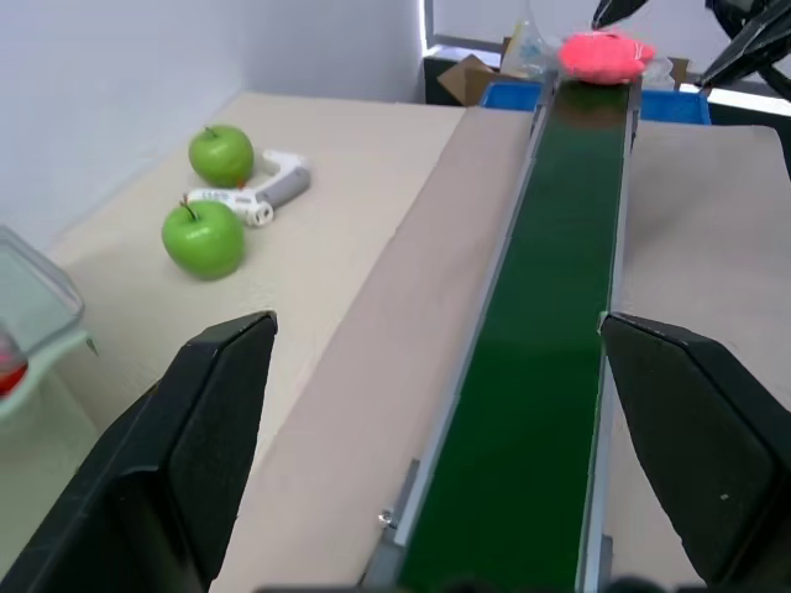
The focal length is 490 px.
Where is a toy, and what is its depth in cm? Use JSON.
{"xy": [604, 56], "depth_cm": 54.1}
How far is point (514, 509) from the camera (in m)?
0.24
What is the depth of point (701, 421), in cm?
7.1
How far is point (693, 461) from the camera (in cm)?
7.3
